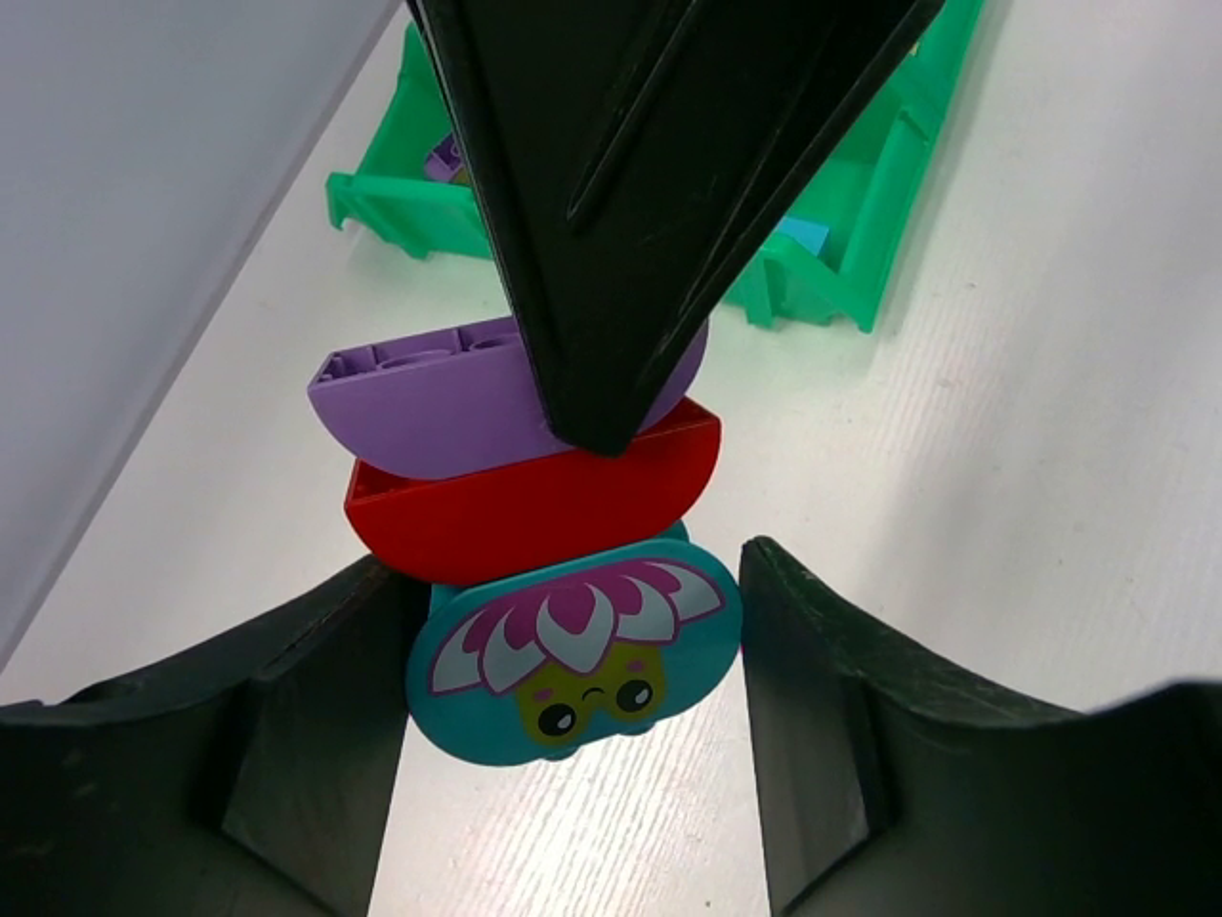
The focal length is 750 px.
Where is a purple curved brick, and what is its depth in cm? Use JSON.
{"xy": [434, 405], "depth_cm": 10.8}
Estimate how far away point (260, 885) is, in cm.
8.1
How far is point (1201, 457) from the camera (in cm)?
30.7
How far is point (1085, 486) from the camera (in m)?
0.318
